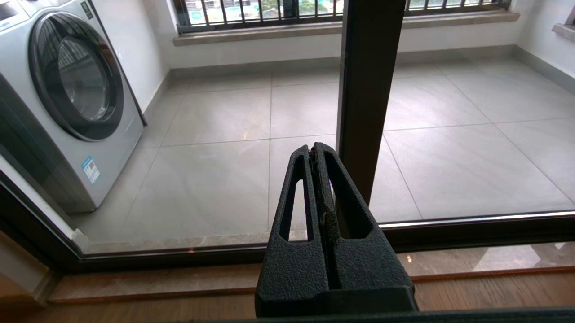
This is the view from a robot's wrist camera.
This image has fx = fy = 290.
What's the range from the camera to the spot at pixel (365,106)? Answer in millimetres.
592 mm
